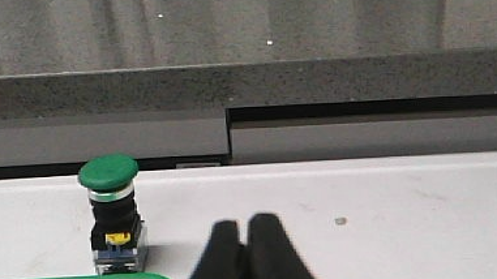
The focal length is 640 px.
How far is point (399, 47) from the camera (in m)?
0.528
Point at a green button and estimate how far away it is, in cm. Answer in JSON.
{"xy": [111, 171], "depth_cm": 41.4}
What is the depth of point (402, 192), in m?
0.504
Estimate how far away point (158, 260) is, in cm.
44.9
